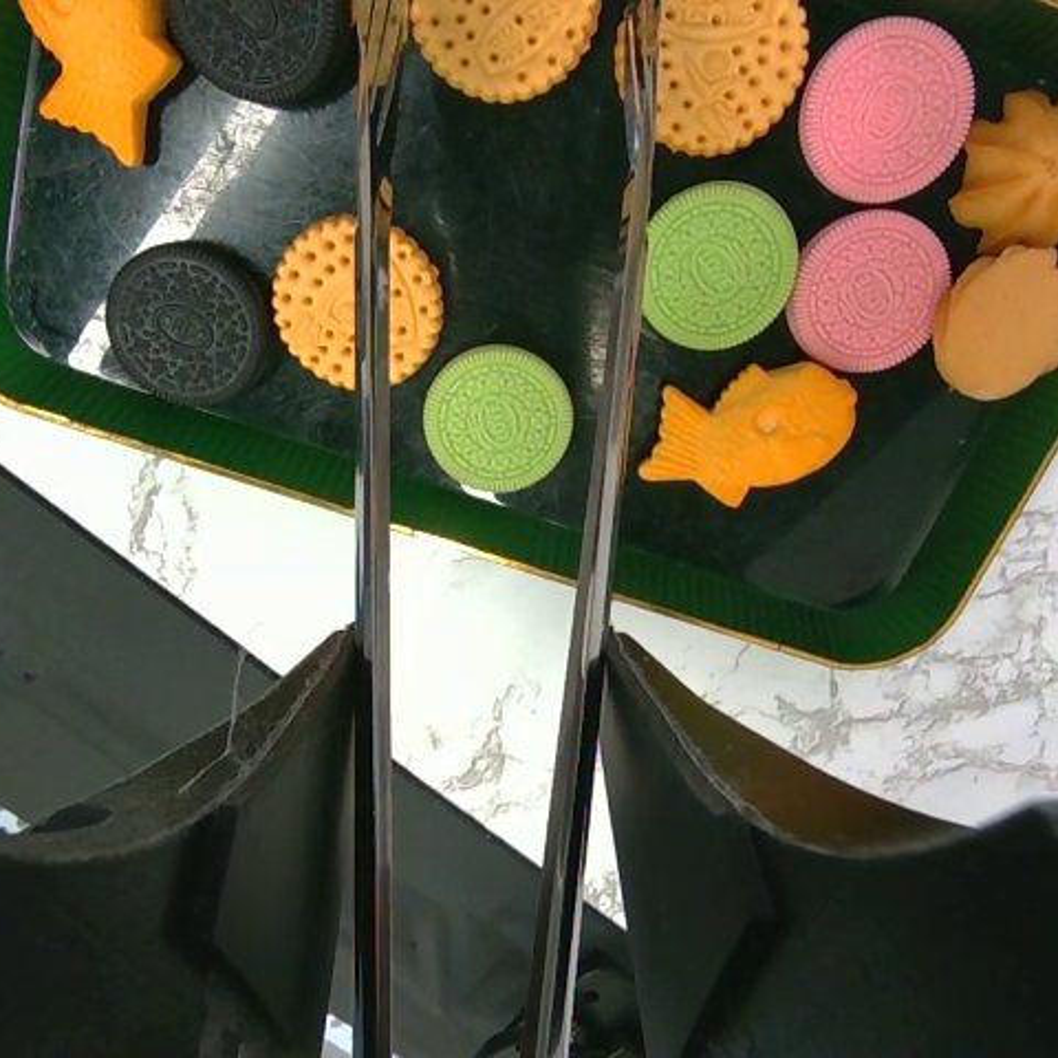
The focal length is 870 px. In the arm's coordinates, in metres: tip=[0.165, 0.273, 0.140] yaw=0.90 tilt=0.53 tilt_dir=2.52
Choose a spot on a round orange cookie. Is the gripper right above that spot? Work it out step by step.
Round orange cookie: pixel (505, 34)
Where the gripper would land: (492, 468)
Error right in the picture ≈ 0.005 m
Error up in the picture ≈ 0.115 m
Picture right, in the arm's axes = (cos(yaw), sin(yaw)) = (cos(0.90), sin(0.90)) = (0.622, 0.783)
Picture up, in the arm's axes = (-sin(yaw), cos(yaw)) = (-0.783, 0.622)
Move = error right * picture right + error up * picture up = 0.005 * (0.622, 0.783) + 0.115 * (-0.783, 0.622) = (-0.087, 0.075) m
New position = tip + move = (0.165, 0.273) + (-0.087, 0.075) = (0.078, 0.348) m
Distance to move = sqrt((-0.087)^2 + 0.075^2) = 0.115 m
Lined up (within 0.02 m)? 0.115 >= 0.02, so no
